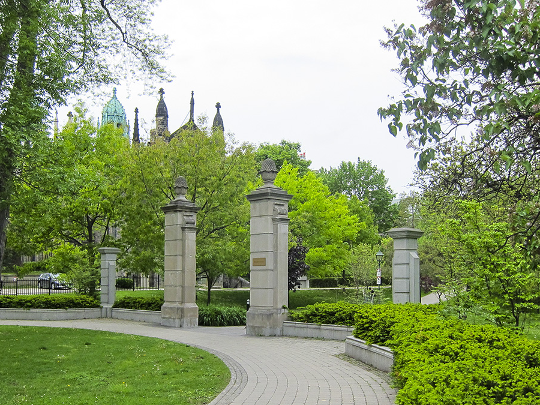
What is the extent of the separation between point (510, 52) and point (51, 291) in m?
32.6

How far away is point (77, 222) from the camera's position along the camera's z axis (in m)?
27.3

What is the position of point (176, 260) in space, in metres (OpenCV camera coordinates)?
(-3.01, 1.88, 18.48)

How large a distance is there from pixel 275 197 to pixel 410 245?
3809mm

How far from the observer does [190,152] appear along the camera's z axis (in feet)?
80.1

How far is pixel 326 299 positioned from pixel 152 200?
17.4 m

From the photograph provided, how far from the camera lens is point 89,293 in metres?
24.6

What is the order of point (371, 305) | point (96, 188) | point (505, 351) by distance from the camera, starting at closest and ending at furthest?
point (505, 351) → point (371, 305) → point (96, 188)

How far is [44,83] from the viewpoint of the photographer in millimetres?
12747

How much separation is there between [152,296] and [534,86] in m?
16.5

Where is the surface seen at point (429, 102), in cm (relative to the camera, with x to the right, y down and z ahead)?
(169, -106, 607)

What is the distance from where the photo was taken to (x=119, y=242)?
26.7 meters

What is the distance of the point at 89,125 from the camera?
2912 cm

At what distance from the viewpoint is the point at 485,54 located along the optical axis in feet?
18.5

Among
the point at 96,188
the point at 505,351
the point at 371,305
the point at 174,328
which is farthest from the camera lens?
the point at 96,188

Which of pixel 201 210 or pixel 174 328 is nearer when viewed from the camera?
pixel 174 328

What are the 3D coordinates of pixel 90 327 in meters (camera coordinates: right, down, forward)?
(-5.59, 3.90, 17.83)

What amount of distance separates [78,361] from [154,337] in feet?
13.9

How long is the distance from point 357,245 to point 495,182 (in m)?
34.5

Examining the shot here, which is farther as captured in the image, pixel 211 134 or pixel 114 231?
pixel 114 231

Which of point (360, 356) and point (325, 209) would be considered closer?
point (360, 356)

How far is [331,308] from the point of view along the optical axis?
1466cm

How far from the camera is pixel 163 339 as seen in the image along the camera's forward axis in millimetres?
14080
